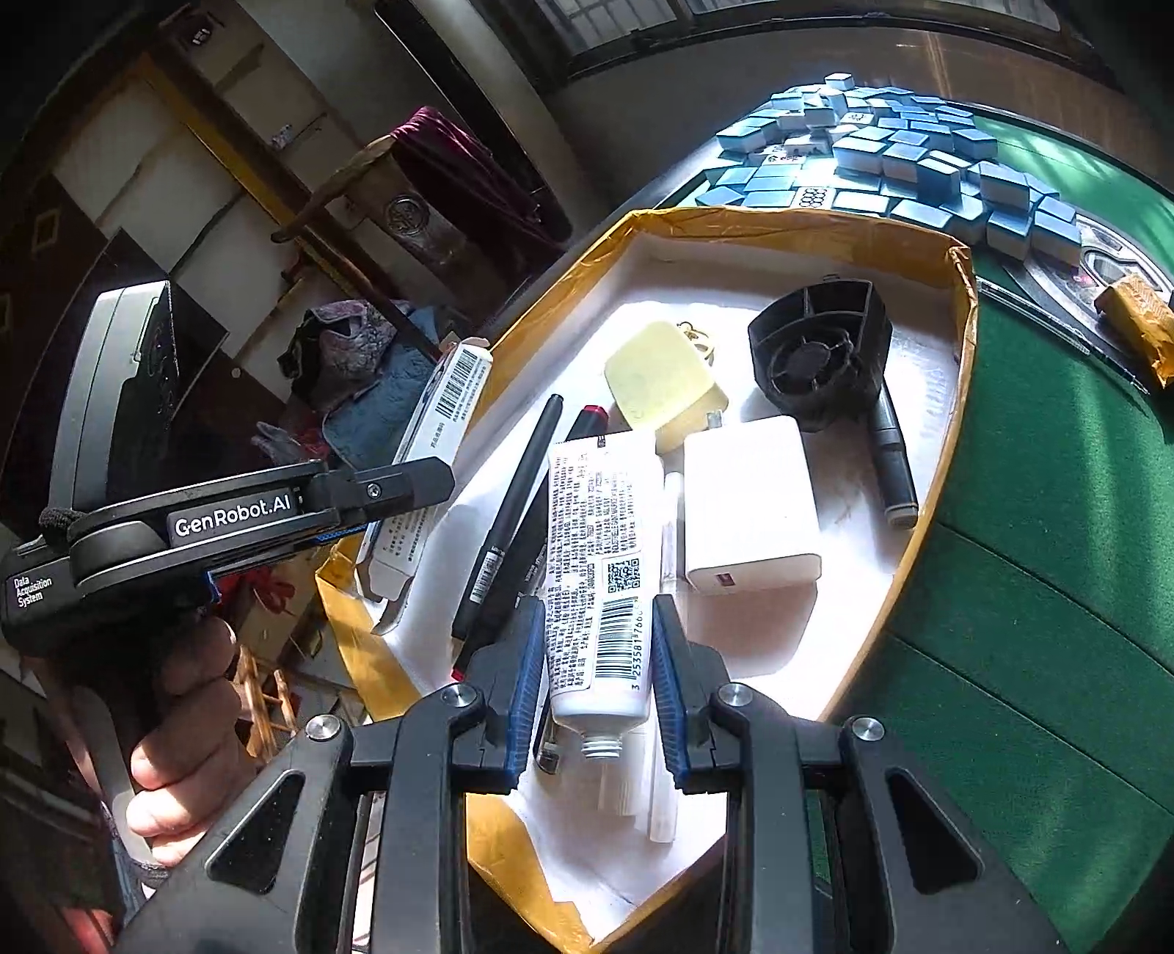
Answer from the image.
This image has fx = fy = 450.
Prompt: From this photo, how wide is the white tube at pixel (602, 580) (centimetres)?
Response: Something like 3.1cm.

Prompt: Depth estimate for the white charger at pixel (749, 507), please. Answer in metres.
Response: I'd estimate 0.142m.

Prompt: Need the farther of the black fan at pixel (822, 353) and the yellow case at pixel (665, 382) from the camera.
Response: Looks like the yellow case.

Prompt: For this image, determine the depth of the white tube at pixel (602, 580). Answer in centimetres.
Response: I'd estimate 12.3cm.

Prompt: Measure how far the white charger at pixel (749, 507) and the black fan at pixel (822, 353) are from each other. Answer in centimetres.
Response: I'd say 6.9cm.

